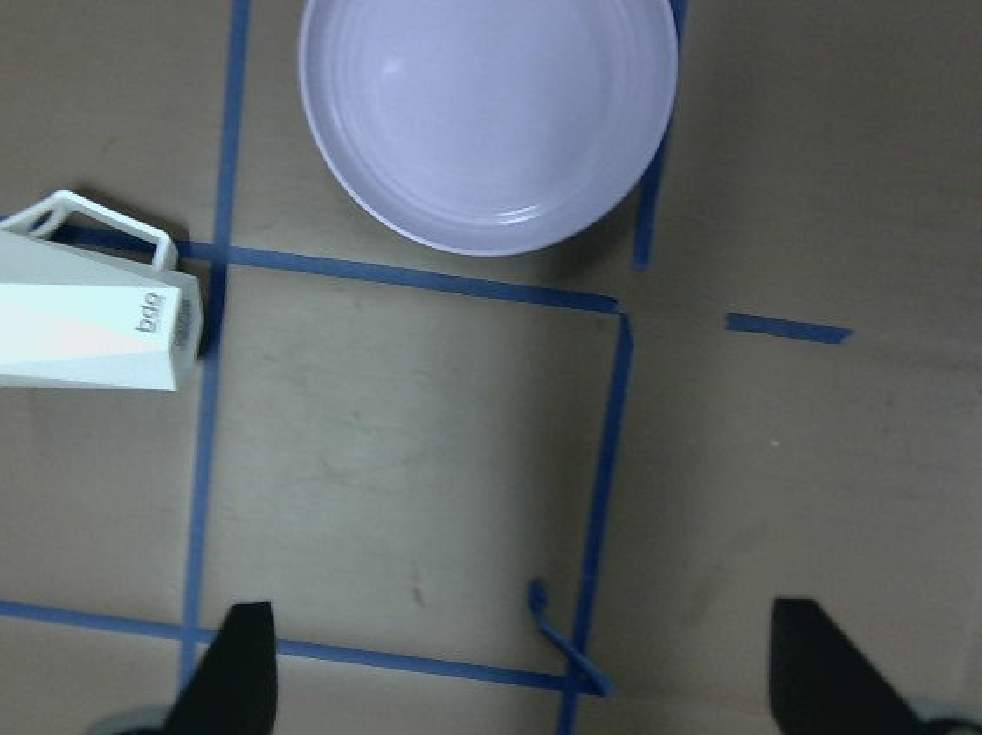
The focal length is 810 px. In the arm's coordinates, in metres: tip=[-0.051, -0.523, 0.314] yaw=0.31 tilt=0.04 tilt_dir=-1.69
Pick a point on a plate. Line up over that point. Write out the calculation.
Plate: pixel (488, 58)
Spot straight below the gripper: (494, 340)
Error right in the picture ~ -0.004 m
Error up in the picture ~ 0.159 m
Picture right, in the arm's axes = (cos(yaw), sin(yaw)) = (cos(0.31), sin(0.31)) = (0.952, 0.305)
Picture up, in the arm's axes = (-sin(yaw), cos(yaw)) = (-0.305, 0.952)
Move = error right * picture right + error up * picture up = -0.004 * (0.952, 0.305) + 0.159 * (-0.305, 0.952) = (-0.052, 0.150) m
New position = tip + move = (-0.051, -0.523) + (-0.052, 0.150) = (-0.103, -0.373) m
Distance to move = sqrt((-0.052)**2 + 0.150**2) = 0.159 m
Lined up before moving (within 0.02 m)? 0.159 >= 0.02, so no
